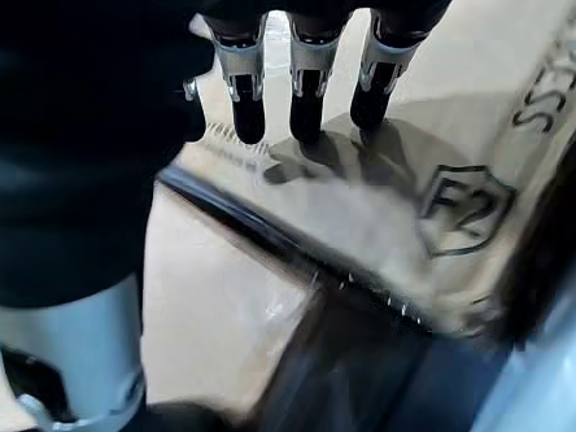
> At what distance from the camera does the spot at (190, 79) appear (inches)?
2.4
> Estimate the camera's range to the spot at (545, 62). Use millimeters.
135
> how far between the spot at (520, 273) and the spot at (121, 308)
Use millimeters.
113
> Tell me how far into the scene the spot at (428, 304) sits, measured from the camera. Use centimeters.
12.8
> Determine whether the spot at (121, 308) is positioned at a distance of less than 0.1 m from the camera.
Yes.
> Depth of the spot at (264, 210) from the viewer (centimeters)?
17.9
